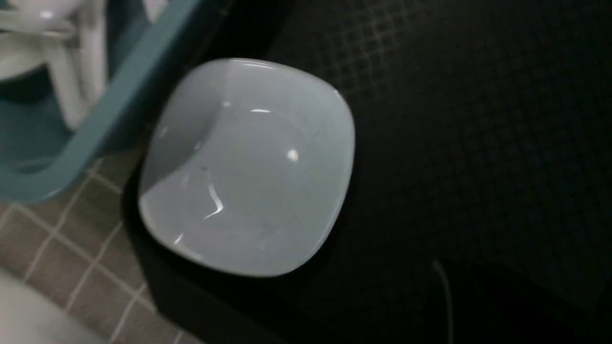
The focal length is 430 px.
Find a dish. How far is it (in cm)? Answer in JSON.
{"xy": [247, 170], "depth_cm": 29.7}
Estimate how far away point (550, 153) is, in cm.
27.3
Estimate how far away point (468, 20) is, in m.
0.29
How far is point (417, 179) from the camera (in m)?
0.28
